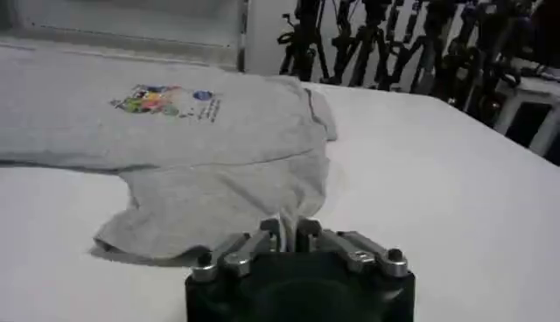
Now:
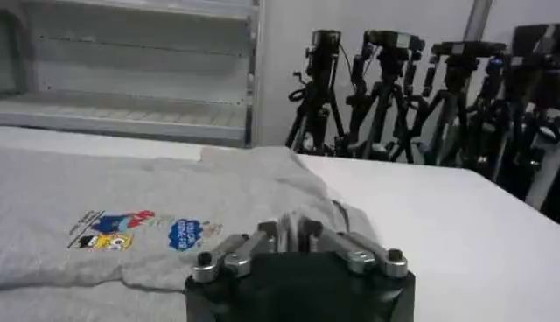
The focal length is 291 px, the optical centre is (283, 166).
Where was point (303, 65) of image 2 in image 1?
[291, 9]
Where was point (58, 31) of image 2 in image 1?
out of view
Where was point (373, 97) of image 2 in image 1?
[357, 41]
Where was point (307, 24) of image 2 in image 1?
out of view
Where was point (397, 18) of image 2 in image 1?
out of view
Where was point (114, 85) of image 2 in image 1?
[103, 23]
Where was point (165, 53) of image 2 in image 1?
out of view
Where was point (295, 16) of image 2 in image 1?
out of view
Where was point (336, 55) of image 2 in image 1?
out of view
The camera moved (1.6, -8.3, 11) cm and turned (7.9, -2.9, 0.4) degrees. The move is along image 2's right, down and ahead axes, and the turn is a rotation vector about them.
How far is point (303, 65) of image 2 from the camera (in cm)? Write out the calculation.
Same point in image 1: (291, 9)
Lens distortion: small
With the camera's turn undone = (291, 9) rotated by (-7.9, 2.9, -0.4) degrees = (304, 57)
Parallax in y = 57 − 65 = -8 px, too small to triangulate
Estimated depth ≈ 143.2 cm
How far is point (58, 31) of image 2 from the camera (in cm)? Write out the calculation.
Same point in image 1: out of view, so can't triangulate
Estimated depth ≈ 115.3 cm
